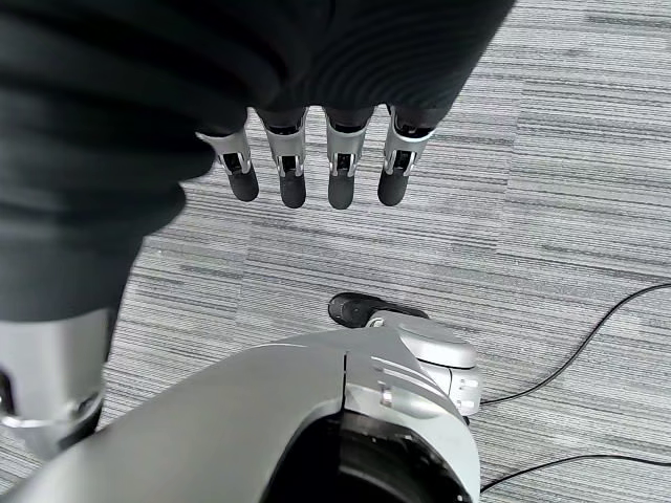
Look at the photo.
- Range to the spot at (x=322, y=341)?
[A] 127.3 centimeters
[B] 38.6 centimeters
[C] 21.2 centimeters
[D] 70.1 centimeters
- [C]
- Based on this photo, what's the distance between the spot at (x=625, y=269) and the spot at (x=366, y=121)?
[A] 110.3 centimeters
[B] 61.5 centimeters
- [B]
- Need depth of the spot at (x=516, y=272) from the camera.
[A] 27.2 centimeters
[B] 55.9 centimeters
- [B]
- Find how much deeper the spot at (x=625, y=269) is than the spot at (x=40, y=440) in this image.
[A] 46.1 centimeters
[B] 12.5 centimeters
[C] 24.1 centimeters
[D] 6.5 centimeters
- [A]
